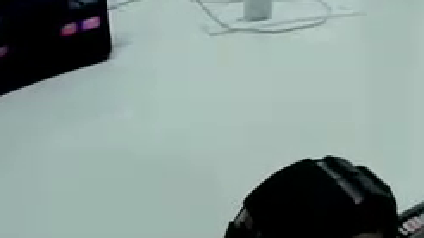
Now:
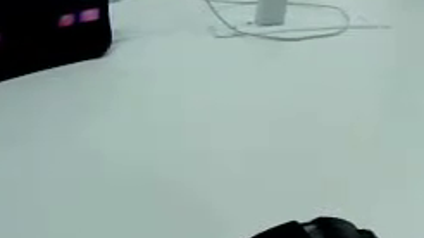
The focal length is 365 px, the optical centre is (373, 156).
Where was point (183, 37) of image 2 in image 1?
[179, 36]
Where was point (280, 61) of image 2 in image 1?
[271, 51]
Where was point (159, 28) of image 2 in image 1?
[155, 30]
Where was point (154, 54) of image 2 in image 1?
[155, 54]
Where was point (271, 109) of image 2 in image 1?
[269, 93]
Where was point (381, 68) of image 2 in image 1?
[364, 51]
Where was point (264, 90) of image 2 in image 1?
[261, 78]
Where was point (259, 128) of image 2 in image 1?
[261, 110]
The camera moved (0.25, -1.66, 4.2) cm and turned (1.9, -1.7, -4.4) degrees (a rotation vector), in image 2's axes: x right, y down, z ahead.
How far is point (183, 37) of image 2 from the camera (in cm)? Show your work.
In image 1: (179, 36)
Lens distortion: too large to triangulate
Depth by eye ≈ 42.0 cm
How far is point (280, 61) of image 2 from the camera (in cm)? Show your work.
In image 1: (271, 51)
Lens distortion: too large to triangulate
Depth by eye ≈ 41.0 cm
